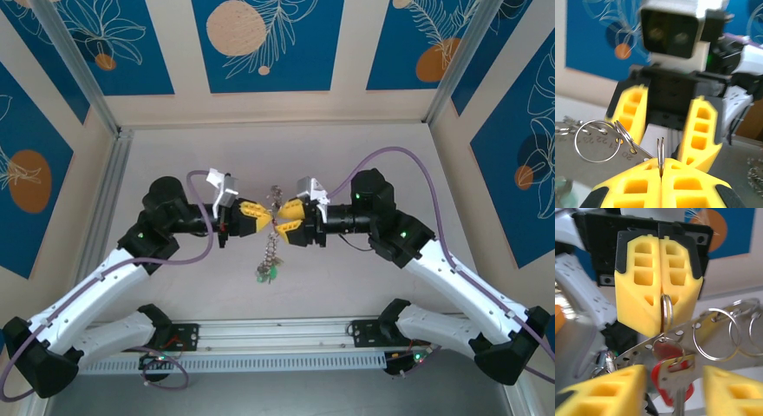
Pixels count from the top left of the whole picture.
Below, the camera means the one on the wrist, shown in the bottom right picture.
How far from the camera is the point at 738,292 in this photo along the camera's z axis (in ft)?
2.346

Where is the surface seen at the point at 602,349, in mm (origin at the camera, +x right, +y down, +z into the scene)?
(-190, 127, 589)

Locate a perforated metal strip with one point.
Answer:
(716,323)

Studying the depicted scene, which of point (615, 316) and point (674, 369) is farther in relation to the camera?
point (615, 316)

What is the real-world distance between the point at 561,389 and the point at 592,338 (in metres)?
0.190

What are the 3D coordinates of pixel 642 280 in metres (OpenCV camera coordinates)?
(-0.009, -0.018, 0.097)

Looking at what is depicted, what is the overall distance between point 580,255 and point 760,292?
735mm

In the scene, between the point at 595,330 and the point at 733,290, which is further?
the point at 733,290

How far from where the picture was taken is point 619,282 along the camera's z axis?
0.298ft

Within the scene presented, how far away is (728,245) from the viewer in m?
0.665

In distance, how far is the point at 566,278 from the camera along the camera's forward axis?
1.335 ft

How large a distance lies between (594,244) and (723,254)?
0.669m

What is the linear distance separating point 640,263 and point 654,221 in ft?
0.147

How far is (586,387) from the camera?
0.225 ft

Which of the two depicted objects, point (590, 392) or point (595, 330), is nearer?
point (590, 392)

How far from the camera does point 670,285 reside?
0.302ft

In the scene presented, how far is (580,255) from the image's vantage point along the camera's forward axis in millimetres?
676

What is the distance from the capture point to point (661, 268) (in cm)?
9.8
